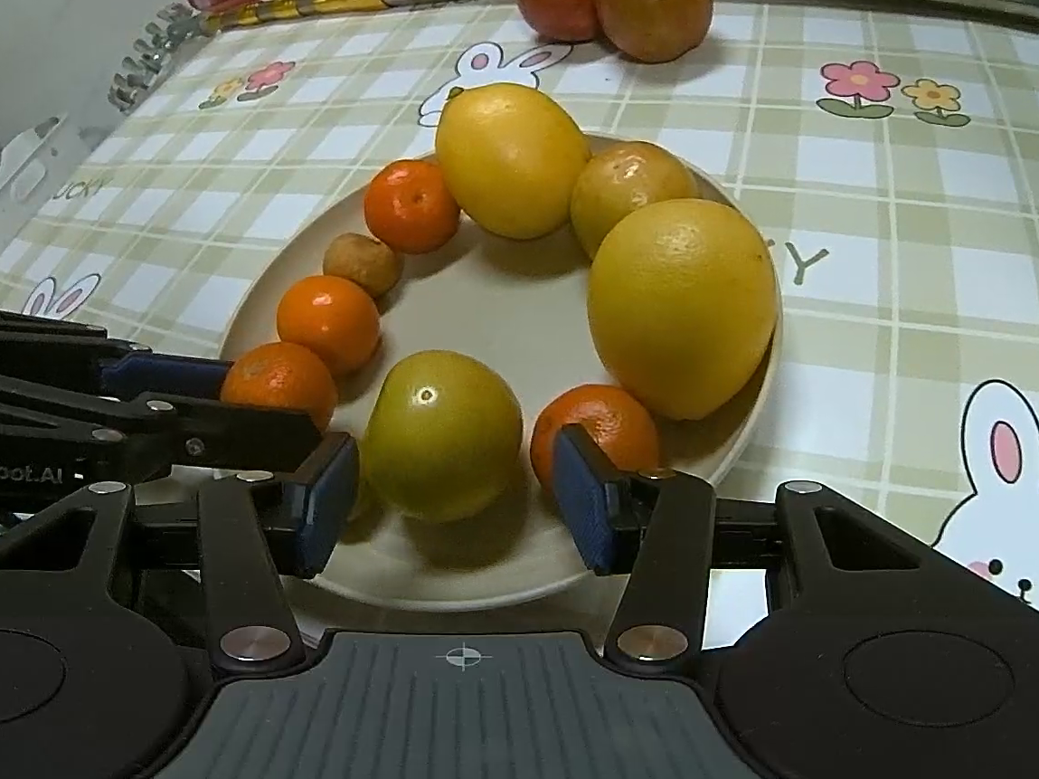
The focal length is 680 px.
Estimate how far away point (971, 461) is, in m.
0.155
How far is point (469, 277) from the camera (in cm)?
26.8
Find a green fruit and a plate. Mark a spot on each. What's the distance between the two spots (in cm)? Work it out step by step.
Green fruit: pixel (442, 433), depth ≈ 14.4 cm
Plate: pixel (487, 574), depth ≈ 15.9 cm
Difference across the image ≈ 4.1 cm
Depth difference = 15.9 − 14.4 = 1.5 cm
Total distance = √(difference across the image² + depth difference²) = √(4.1² + 1.5²) = 4.4 cm
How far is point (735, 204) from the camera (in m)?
0.210
